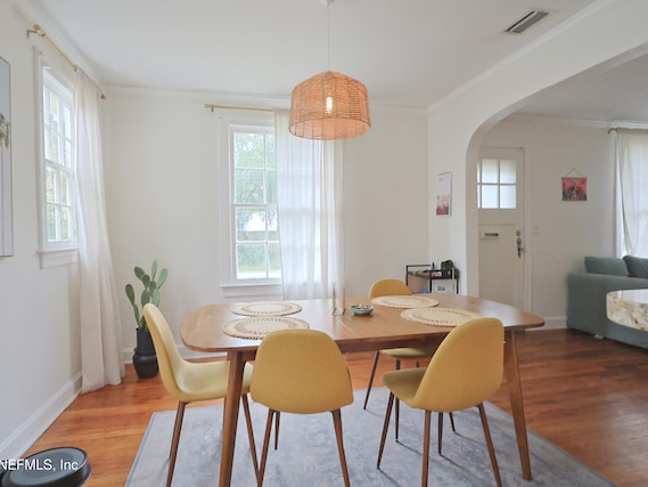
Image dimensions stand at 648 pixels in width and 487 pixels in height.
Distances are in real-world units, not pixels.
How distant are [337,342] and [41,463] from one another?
1.46 metres

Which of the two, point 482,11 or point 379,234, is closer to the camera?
point 482,11

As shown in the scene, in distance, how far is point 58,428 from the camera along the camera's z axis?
226cm

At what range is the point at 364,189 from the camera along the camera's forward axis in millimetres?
3981

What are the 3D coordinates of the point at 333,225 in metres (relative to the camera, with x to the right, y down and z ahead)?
(0.09, -0.19, 3.74)

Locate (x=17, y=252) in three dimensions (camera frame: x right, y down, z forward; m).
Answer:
(-1.73, 0.05, 2.00)

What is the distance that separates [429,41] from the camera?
8.75ft

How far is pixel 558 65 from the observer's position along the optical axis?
2.54 metres

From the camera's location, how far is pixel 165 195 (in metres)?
3.49

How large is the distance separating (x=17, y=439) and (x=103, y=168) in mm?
2150

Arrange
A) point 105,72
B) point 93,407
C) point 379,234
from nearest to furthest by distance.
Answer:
point 93,407, point 105,72, point 379,234

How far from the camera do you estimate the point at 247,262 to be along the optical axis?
3.73 meters

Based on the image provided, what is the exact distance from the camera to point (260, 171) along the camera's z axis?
374 cm

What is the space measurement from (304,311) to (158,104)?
2658 millimetres

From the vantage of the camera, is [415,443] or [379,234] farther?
[379,234]

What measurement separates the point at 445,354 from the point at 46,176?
106 inches

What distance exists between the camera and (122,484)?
1.74 m

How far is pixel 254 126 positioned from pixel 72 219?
1.86 meters

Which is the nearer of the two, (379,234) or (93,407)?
(93,407)

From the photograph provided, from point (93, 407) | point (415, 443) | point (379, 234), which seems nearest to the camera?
point (415, 443)

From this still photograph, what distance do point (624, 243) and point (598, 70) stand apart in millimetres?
3374

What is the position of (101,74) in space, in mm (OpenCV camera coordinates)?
(-1946, -1476, 3123)

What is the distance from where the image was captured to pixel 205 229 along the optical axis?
359 centimetres
